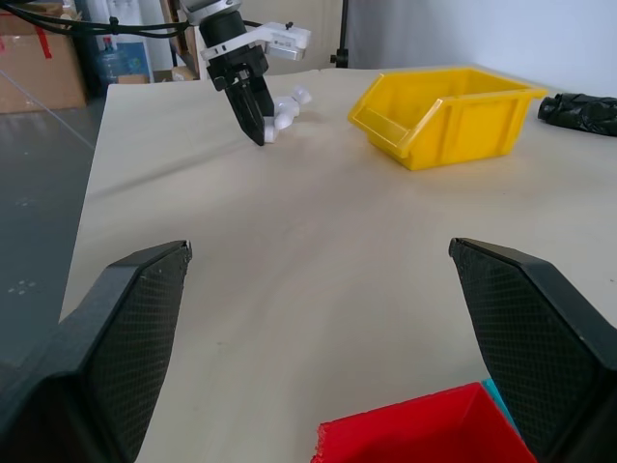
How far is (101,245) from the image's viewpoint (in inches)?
11.24

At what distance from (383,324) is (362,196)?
15.7 cm

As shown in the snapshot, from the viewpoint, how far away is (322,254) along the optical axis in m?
0.284

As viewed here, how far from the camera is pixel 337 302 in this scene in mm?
243

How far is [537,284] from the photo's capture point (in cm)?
7.1

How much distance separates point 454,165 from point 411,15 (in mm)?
808

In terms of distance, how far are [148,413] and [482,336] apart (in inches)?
2.90

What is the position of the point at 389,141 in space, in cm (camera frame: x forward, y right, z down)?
(40.6, 8.6, -9.6)

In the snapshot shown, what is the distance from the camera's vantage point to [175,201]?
1.129 ft

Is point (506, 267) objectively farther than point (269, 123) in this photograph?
No

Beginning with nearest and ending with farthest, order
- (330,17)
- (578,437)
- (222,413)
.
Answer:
(578,437)
(222,413)
(330,17)

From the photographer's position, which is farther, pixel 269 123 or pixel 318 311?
pixel 269 123

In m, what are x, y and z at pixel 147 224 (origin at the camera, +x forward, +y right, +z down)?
(0.312, -0.133, -0.006)

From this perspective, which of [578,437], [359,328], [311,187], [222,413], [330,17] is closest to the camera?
[578,437]

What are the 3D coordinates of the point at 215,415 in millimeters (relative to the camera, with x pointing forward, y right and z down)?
(178, -44, 87)

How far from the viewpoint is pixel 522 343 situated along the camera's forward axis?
7.3 cm

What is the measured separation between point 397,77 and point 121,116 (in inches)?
14.74

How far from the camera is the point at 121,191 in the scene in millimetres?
354

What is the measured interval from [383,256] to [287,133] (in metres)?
0.258

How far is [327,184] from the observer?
37.7 cm

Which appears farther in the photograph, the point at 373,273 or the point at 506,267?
the point at 373,273

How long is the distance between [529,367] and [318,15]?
1111mm

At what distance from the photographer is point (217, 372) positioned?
0.198m
